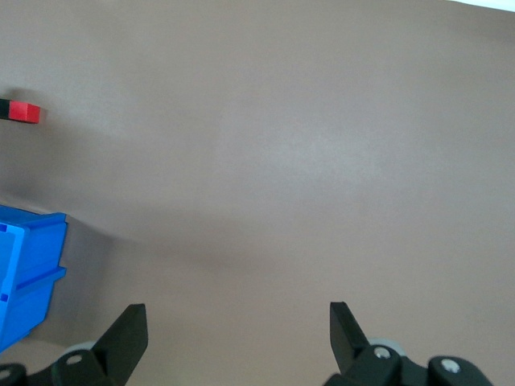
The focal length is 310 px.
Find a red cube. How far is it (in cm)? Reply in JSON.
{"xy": [24, 112], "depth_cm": 63.3}
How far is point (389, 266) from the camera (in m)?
0.652
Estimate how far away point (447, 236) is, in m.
0.645
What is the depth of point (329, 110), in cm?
64.1
